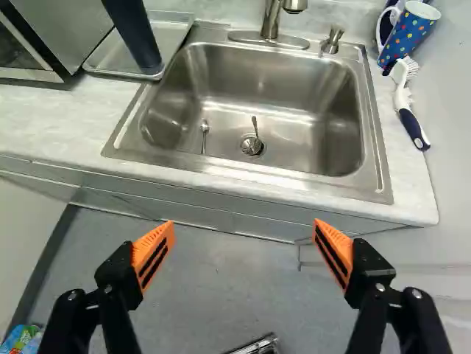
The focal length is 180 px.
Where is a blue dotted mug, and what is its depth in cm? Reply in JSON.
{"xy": [410, 33], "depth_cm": 42.1}
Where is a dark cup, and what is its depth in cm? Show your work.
Pixel: (133, 33)
Edges: (123, 40), (150, 26)
Apparent size = sqrt((150 - 123)^2 + (40 - 26)^2) = 30 px
Actual size: about 7.5 cm
Depth = focal length * actual size / apparent size = 180 * 7.5 / 30 = 45.0 cm
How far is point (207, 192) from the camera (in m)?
0.395
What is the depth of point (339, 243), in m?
0.138
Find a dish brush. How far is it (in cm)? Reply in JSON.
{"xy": [406, 104], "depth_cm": 44.0}
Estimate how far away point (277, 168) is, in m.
0.383
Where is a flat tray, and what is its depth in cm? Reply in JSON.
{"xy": [174, 36], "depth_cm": 56.4}
